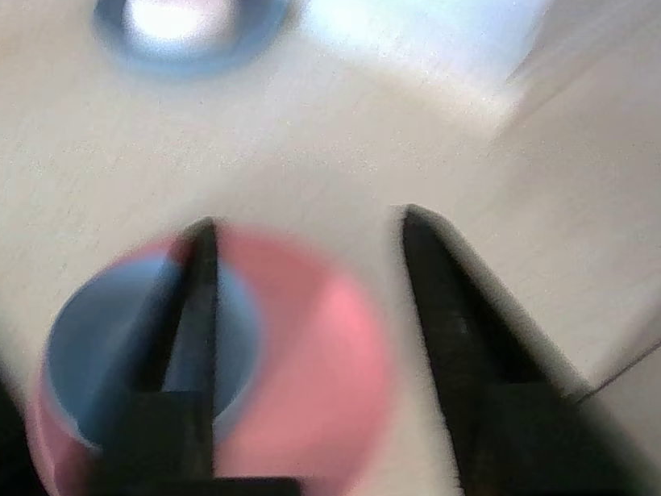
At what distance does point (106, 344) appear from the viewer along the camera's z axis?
0.974 feet

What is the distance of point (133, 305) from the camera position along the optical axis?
0.31 meters

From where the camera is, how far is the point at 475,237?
42.8 centimetres

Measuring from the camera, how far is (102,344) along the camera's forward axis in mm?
296

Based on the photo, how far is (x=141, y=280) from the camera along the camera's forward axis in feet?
1.01
